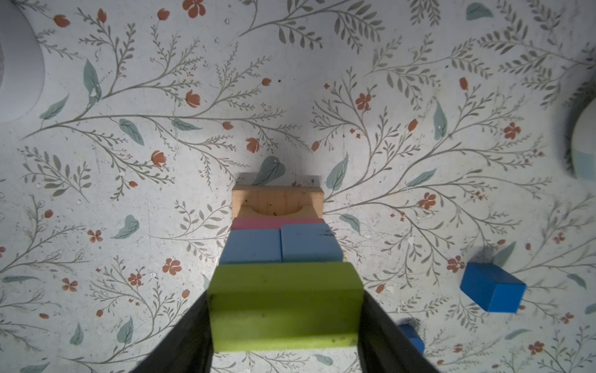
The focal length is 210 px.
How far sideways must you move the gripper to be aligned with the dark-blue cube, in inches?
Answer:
Around 7.4 inches right.
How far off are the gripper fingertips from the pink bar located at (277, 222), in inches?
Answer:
The pink bar located at (277, 222) is 1.9 inches away.
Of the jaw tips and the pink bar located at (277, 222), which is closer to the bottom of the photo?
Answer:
The jaw tips are closer to the bottom edge than the pink bar located at (277, 222).
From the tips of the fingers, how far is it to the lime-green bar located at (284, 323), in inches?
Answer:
Estimated at 0.5 inches.
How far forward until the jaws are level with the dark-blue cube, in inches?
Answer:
Roughly 2.5 inches ahead of the tips.
